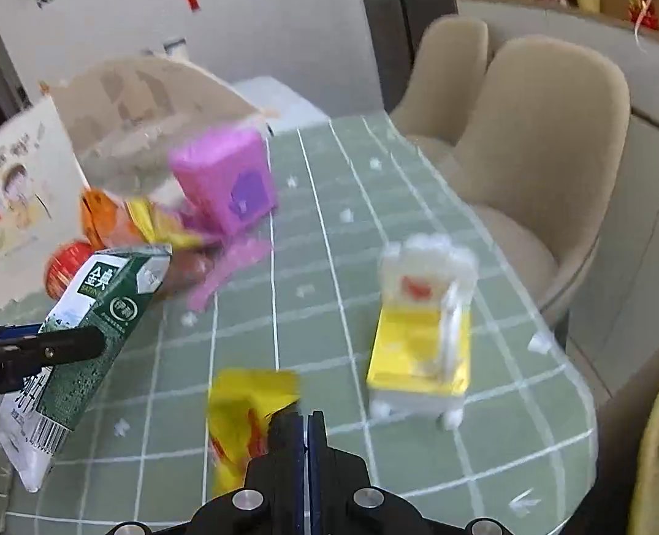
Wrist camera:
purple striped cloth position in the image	Not visible
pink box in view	Yes
